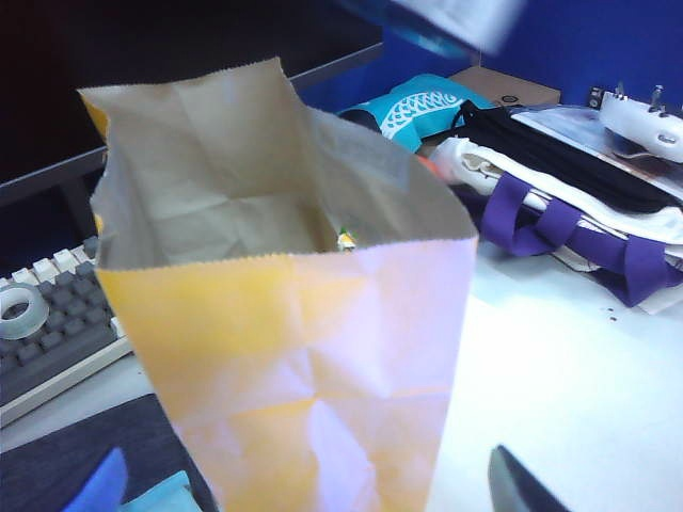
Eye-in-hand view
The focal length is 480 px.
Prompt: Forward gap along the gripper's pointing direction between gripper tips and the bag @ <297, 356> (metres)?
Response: 0.05 metres.

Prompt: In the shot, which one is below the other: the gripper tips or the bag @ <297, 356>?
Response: The gripper tips.

